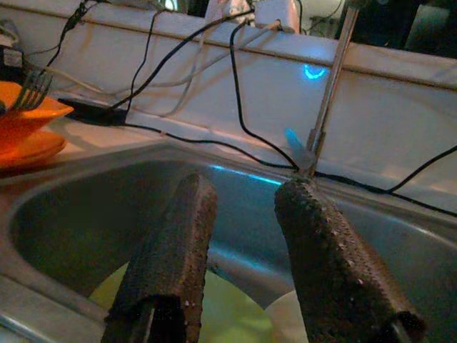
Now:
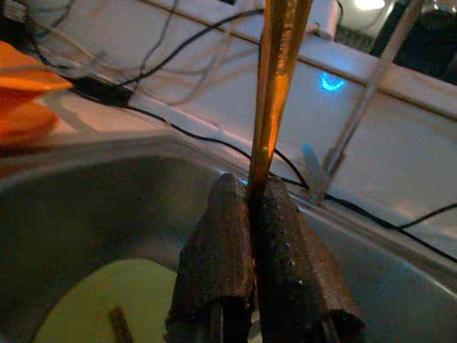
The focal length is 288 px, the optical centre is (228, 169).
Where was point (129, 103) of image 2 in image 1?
[126, 122]
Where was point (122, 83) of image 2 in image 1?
[116, 104]
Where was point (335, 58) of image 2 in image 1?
[301, 48]
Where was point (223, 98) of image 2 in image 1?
[209, 102]
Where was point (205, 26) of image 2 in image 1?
[180, 40]
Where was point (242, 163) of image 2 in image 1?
[235, 157]
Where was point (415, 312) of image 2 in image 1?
[410, 262]
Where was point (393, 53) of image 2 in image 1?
[349, 33]
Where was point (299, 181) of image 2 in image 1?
[290, 165]
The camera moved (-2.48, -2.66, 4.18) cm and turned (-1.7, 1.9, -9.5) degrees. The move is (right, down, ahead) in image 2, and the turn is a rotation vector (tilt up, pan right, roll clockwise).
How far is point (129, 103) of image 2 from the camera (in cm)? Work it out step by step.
Same point in image 1: (126, 122)
Lens distortion: small
Corrected for the turn = (126, 122) rotated by (1.7, -1.9, 9.5) degrees = (125, 95)
Shift in y = 95 - 103 = -8 px, too small to triangulate
Depth ≈ 55.5 cm
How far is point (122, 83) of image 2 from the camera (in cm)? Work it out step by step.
Same point in image 1: (116, 104)
Lens distortion: small
Corrected for the turn = (116, 104) rotated by (1.7, -1.9, 9.5) degrees = (117, 75)
Shift in y = 75 - 83 = -8 px, too small to triangulate
Depth ≈ 53.2 cm
